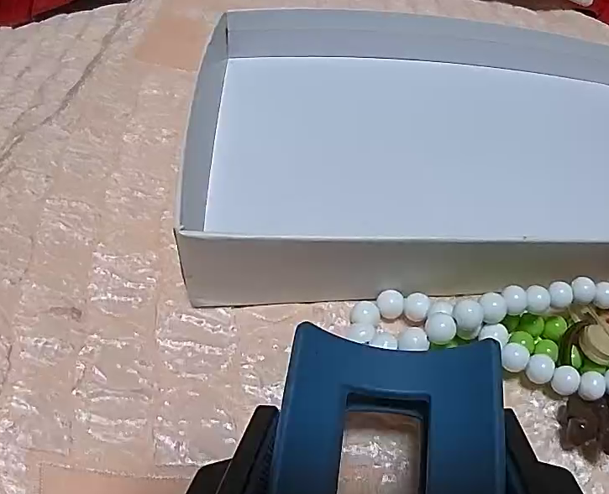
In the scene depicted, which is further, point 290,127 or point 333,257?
point 290,127

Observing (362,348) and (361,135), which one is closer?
(362,348)

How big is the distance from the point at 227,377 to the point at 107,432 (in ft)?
0.137

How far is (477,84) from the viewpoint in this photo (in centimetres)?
30.8

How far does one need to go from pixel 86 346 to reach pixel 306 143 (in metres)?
0.141

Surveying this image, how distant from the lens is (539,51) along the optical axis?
12.81 inches

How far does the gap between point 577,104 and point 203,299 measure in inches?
10.85

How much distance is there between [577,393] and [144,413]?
136mm

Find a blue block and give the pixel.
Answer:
(381, 423)

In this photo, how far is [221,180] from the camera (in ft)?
0.742

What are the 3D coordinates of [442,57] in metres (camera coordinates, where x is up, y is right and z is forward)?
(0.131, 0.089, 0.326)

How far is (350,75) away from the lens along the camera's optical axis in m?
0.305

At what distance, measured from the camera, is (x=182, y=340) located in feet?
0.545

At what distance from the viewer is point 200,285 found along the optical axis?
0.170m

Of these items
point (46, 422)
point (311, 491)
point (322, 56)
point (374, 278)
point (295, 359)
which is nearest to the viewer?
point (311, 491)

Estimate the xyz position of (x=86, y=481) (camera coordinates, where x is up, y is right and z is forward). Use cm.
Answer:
(-6.5, -6.5, 12.9)

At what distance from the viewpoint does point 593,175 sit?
24.4 cm

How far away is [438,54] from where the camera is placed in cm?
32.6
